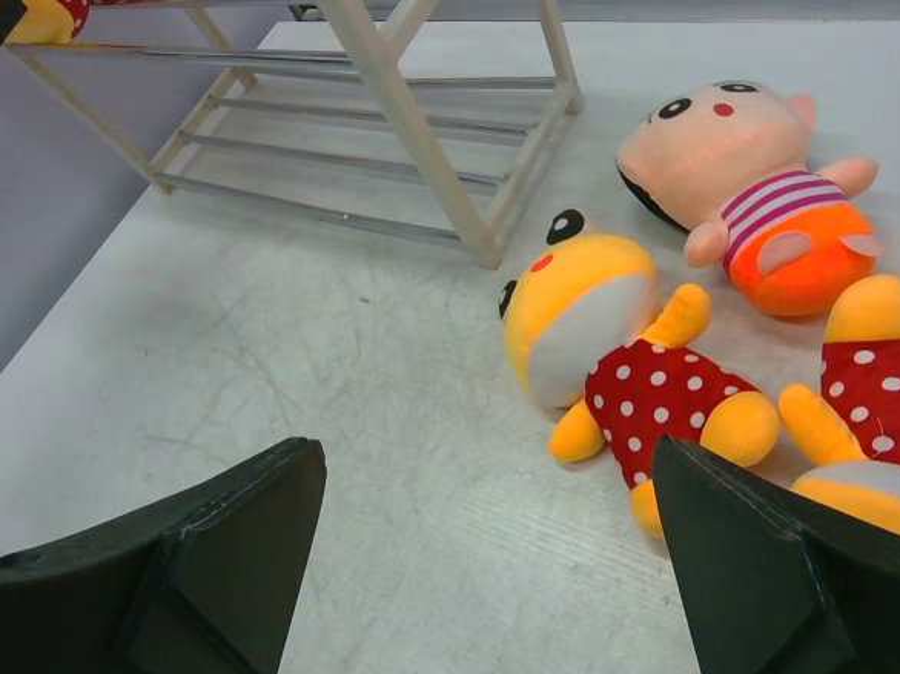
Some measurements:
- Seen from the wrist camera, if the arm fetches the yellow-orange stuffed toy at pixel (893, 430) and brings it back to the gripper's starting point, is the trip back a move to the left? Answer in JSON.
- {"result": "yes"}
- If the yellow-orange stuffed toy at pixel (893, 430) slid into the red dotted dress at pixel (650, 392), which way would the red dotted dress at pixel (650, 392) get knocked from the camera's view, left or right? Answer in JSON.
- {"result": "left"}
